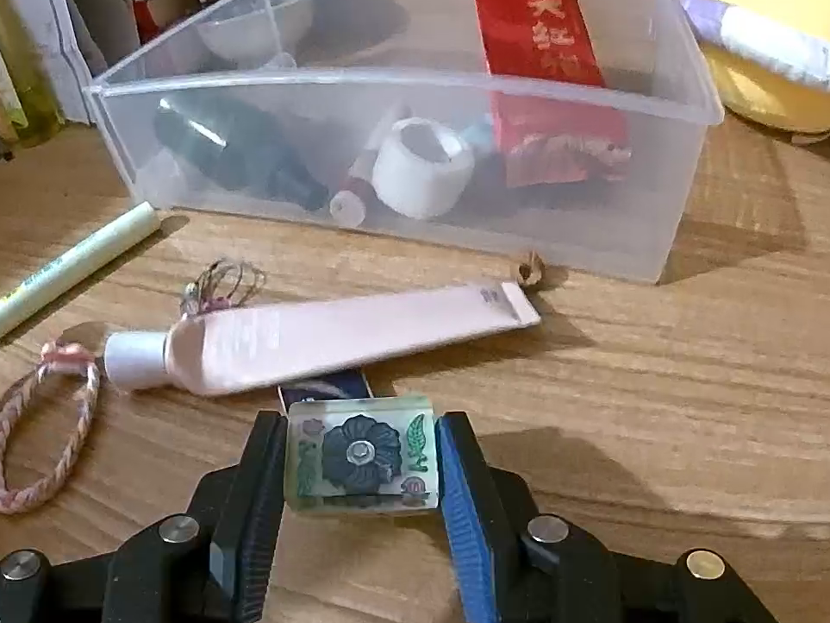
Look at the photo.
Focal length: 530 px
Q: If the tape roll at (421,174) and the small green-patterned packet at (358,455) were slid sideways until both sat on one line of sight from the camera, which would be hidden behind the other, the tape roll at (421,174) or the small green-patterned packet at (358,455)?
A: The tape roll.
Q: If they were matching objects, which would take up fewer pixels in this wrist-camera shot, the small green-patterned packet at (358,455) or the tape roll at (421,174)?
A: The tape roll.
